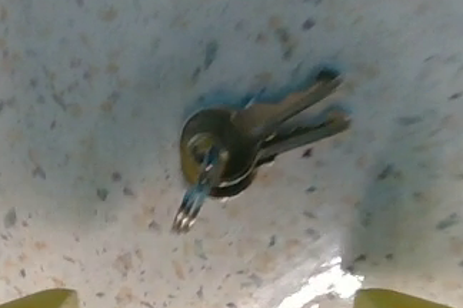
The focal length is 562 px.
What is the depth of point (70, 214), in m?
0.11
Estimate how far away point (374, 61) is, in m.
0.09
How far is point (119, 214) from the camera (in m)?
0.11
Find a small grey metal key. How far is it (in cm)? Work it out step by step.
Pixel: (249, 140)
Edges: (184, 176), (340, 76)
Size in pixels = sqrt((340 - 184)^2 + (176 - 76)^2) = 185 px
True size ≈ 3.3 cm
Distance from the camera = focal length * true size / size in pixels = 562 * 3.3 / 185 = 10.0 cm
